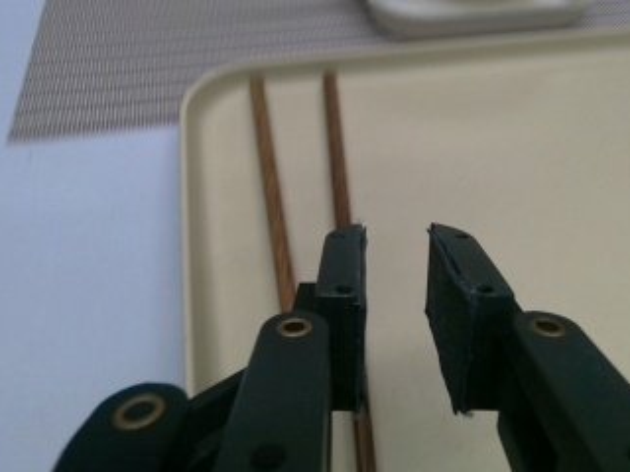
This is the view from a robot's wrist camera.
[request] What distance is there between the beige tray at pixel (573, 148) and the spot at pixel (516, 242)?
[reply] 6.7 cm.
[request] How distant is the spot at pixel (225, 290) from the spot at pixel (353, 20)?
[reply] 18.7 cm.
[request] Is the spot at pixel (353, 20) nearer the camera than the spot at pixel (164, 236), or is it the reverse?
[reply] The spot at pixel (164, 236).
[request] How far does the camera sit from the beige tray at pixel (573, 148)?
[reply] 19.2 cm.
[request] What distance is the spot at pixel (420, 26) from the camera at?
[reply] 23.8 cm.
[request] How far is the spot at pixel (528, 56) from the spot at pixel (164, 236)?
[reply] 21.2 cm.
